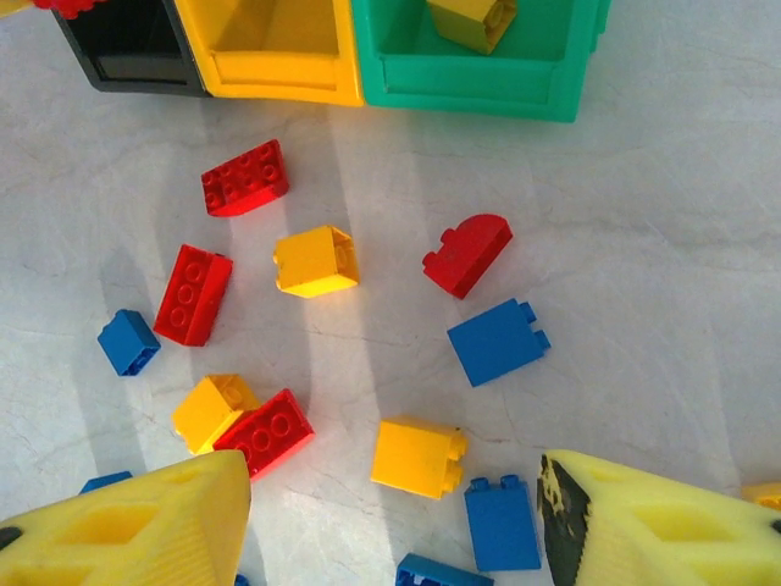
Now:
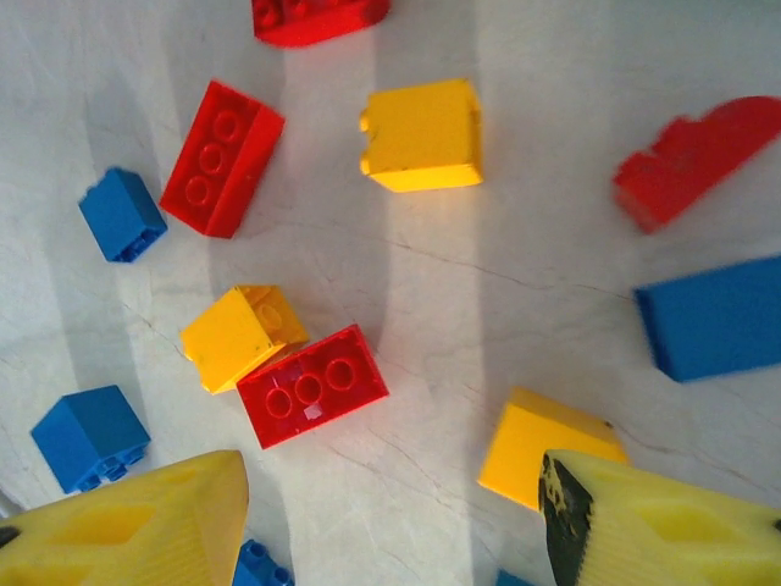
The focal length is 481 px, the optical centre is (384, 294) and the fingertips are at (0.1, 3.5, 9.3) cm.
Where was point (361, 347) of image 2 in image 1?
[291, 402]
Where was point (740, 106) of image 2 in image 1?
[472, 220]
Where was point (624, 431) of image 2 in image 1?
[471, 432]
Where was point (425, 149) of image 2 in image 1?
[311, 269]
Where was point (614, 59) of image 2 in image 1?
[423, 198]
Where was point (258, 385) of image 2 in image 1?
[227, 443]
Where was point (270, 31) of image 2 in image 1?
[217, 209]
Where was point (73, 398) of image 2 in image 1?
[97, 480]
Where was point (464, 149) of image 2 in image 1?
[334, 266]
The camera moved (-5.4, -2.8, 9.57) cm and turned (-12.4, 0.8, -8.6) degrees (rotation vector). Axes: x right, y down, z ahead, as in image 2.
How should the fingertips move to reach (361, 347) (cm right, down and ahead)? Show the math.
In image 1: (291, 402)
Lens distortion: small
Corrected for the turn = (291, 402) rotated by (12.4, -0.8, 8.6) degrees = (279, 281)
Parallax in x = 279 - 361 = -82 px
Pixels from centre = 279 - 384 = -105 px
Depth = (focal length * move right - pixels from centre * move ahead) / parallax = (481 * (-5.4) - (-105) * 9.57) / (-82) = (-2597.4 - (-1004.85)) / (-82) = -1592.55 / (-82) = 19.4 cm
Right of the camera = (x - centre x) * depth / focal length = (361 - 384) * 19.4 / 481 = -0.9 cm
Down from the camera = (y - centre y) * depth / focal length = (347 - 294) * 19.4 / 481 = 2.1 cm
From the fingertips = (right, down, depth) - fingertips = (-0.9, 2.1, 19.4) - (0.1, 3.5, 9.3) = (-1.0, -1.4, 10.1) cm
Between the fingers? no
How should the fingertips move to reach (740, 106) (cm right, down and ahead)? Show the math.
In image 1: (472, 220)
Lens distortion: small
Corrected for the turn = (472, 220) rotated by (12.4, -0.8, 8.6) degrees = (489, 123)
Parallax in x = 489 - 740 = -251 px
Pixels from centre = 489 - 384 = 105 px
Depth = (focal length * move right - pixels from centre * move ahead) / parallax = (481 * (-5.4) - 105 * 9.57) / (-251) = (-2597.4 - 1004.85) / (-251) = -3602.25 / (-251) = 14.4 cm
Right of the camera: about 10.8 cm
Down from the camera: about -5.7 cm
From the fingertips = (right, down, depth) - fingertips = (10.8, -5.7, 14.4) - (0.1, 3.5, 9.3) = (10.7, -9.2, 5.1) cm
Between the fingers? no
